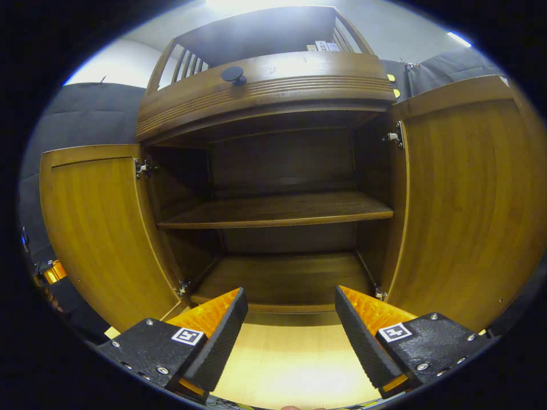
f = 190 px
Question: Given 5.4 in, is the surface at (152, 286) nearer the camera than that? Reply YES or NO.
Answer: NO

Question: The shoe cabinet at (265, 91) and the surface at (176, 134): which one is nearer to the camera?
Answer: Between the surface at (176, 134) and the shoe cabinet at (265, 91), the nearer to the camera turns out to be the shoe cabinet at (265, 91).

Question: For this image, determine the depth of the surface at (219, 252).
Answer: In camera coordinates, the surface at (219, 252) has a depth of 27.3 in.

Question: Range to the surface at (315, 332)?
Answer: From the lens, the surface at (315, 332) is about 14.5 in away.

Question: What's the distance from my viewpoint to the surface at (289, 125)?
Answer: The camera sees the surface at (289, 125) at a depth of 18.1 in.

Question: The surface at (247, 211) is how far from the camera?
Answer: The depth at the surface at (247, 211) is 15.9 in.

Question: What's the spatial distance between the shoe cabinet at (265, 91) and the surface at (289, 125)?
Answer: The Euclidean distance from the shoe cabinet at (265, 91) to the surface at (289, 125) measures 8.4 in.

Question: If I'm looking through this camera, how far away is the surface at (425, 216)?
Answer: From the lens, the surface at (425, 216) is about 7.5 in away.

